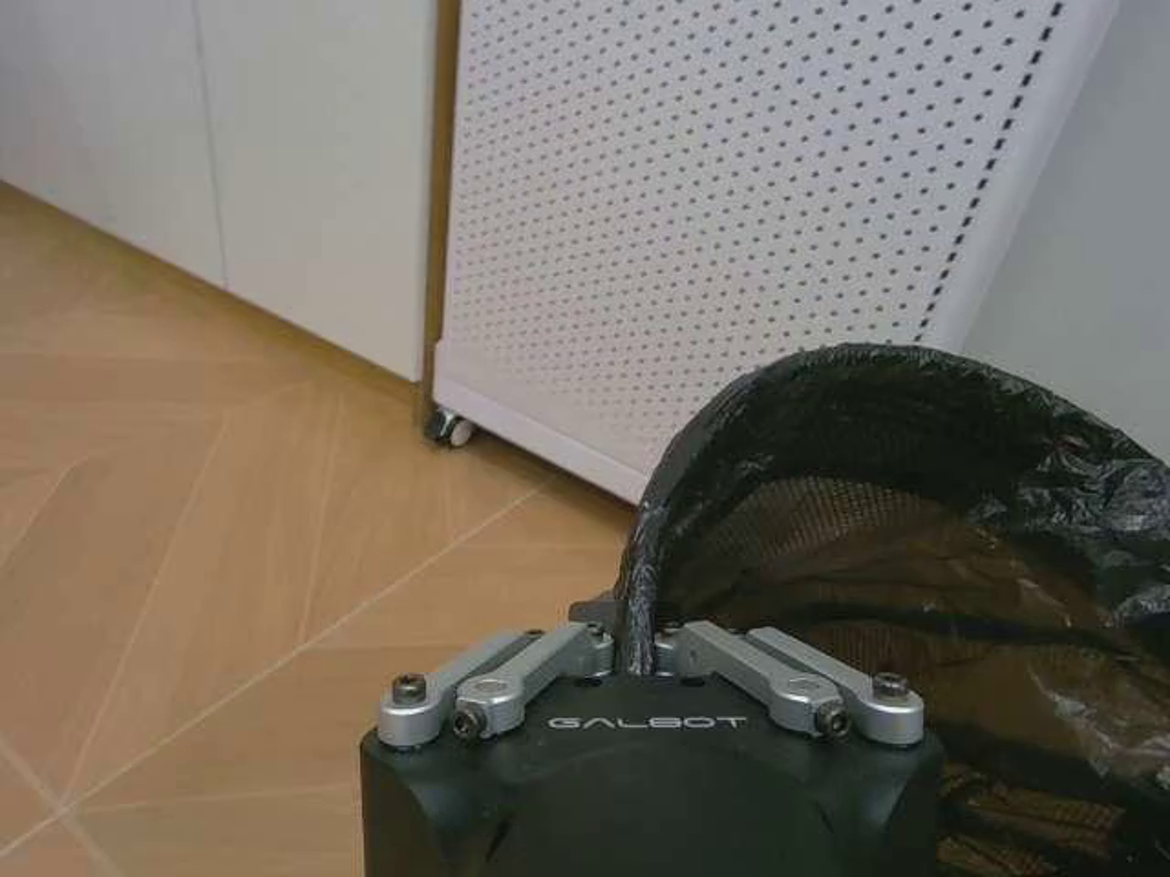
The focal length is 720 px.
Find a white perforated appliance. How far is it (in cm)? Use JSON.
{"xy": [704, 190], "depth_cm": 64.9}
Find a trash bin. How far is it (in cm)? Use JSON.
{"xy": [904, 507], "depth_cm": 27.9}
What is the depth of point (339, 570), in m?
0.742
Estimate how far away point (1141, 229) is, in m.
0.873
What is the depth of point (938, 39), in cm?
51.2
